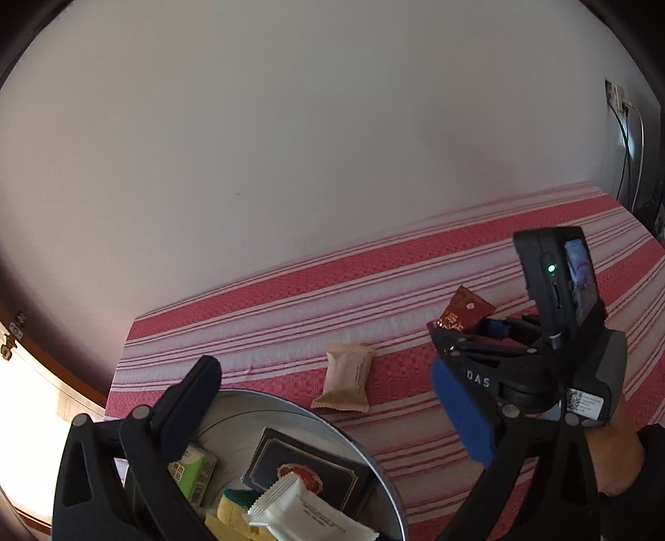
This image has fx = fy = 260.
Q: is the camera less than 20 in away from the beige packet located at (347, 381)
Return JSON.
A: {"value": true}
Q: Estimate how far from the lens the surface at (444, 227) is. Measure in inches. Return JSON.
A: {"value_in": 13.8}
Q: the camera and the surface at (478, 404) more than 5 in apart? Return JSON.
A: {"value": false}
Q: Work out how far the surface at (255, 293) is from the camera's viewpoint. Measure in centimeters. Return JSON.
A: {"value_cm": 37.6}
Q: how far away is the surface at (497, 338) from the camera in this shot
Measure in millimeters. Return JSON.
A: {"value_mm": 187}
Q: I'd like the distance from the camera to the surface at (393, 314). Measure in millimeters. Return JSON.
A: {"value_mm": 276}
